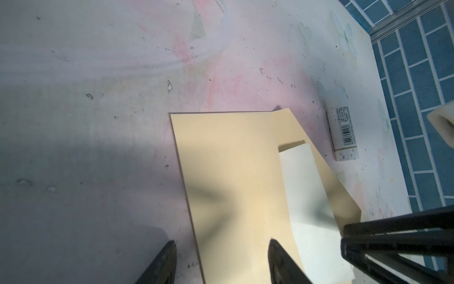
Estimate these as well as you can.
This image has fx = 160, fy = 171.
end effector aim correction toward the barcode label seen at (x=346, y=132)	Right by 174 mm; up by 16 mm
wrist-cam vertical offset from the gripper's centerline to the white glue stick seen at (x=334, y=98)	Up by 54 mm
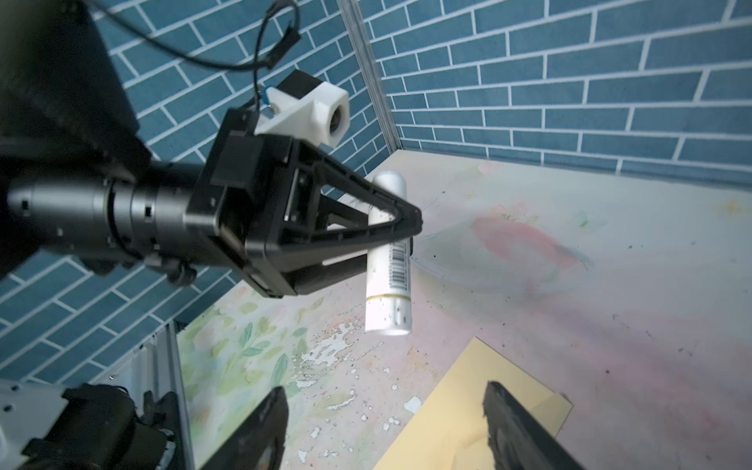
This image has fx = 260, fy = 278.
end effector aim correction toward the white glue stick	Right by 5 mm; up by 11 mm
